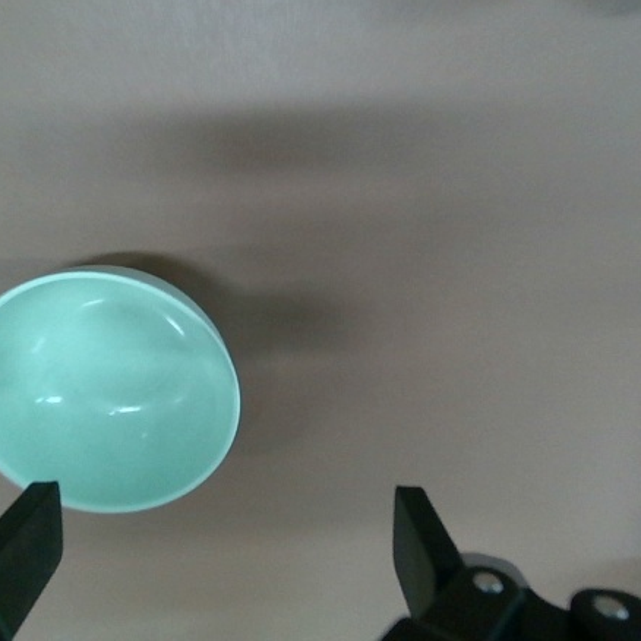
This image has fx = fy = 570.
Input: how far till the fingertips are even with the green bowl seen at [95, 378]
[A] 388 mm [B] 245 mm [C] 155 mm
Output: C
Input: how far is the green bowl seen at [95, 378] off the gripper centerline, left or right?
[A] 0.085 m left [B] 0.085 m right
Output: A
